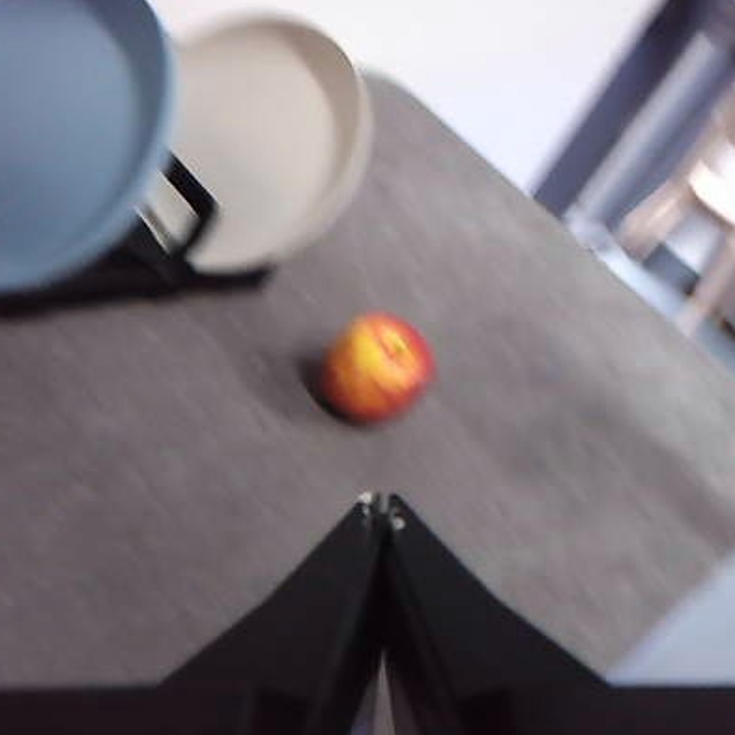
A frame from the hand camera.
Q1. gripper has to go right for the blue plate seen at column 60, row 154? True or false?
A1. False.

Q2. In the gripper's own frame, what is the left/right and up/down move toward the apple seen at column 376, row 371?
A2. Go 0.2 centimeters left and 13.1 centimeters down.

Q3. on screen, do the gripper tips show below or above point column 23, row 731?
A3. The gripper tips appear above point column 23, row 731 in the shot.

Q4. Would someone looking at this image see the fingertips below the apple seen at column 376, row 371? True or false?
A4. True.

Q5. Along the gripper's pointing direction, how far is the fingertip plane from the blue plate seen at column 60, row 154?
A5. About 38.4 centimeters.

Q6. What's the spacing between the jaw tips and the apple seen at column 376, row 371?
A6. It's 41.6 centimeters.

